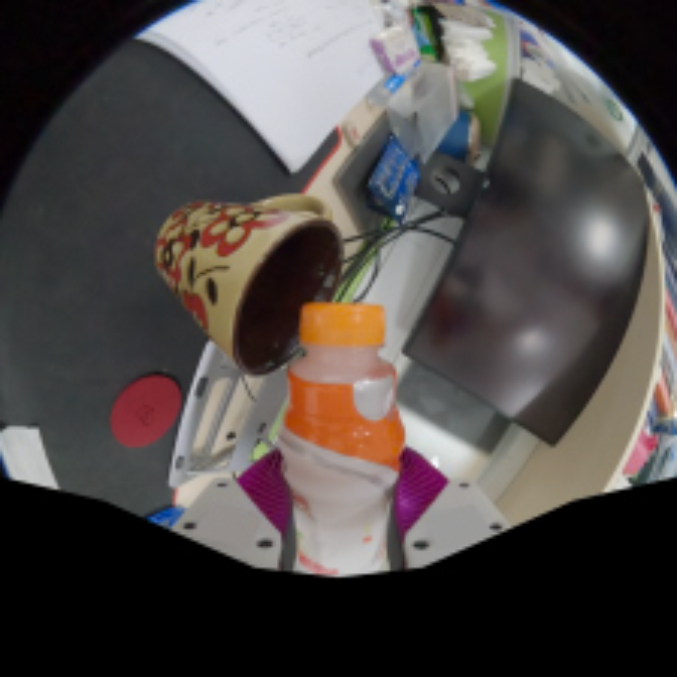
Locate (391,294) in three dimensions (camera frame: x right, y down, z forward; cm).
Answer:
(8.5, -7.1, 43.1)

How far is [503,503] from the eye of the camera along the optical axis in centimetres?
32.8

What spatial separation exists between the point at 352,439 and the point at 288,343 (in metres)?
0.08

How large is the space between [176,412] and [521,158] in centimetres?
52.6

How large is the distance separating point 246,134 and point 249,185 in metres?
0.04

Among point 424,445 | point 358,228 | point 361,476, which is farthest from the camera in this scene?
point 424,445

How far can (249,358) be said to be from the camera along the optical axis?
13.1 cm

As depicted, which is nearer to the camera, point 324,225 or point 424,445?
point 324,225

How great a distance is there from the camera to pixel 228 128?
12.4 cm

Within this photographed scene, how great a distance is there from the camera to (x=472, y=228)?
0.977 ft

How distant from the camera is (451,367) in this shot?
1.133 feet

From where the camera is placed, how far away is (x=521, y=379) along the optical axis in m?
0.30

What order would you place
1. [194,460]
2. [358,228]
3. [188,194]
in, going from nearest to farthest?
[188,194]
[194,460]
[358,228]

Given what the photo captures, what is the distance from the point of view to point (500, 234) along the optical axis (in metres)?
0.28

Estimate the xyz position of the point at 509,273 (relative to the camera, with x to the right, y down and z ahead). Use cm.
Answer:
(22.3, -8.4, 28.9)

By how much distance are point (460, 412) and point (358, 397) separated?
0.38 m

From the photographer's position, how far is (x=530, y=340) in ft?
0.96

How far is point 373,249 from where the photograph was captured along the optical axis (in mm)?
425

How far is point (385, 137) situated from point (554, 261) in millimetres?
283

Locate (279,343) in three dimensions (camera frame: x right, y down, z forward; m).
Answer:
(-0.037, 0.004, 0.159)

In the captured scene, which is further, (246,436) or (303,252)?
(246,436)

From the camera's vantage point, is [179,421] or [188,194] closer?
[188,194]

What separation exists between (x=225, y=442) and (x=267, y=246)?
0.36 m
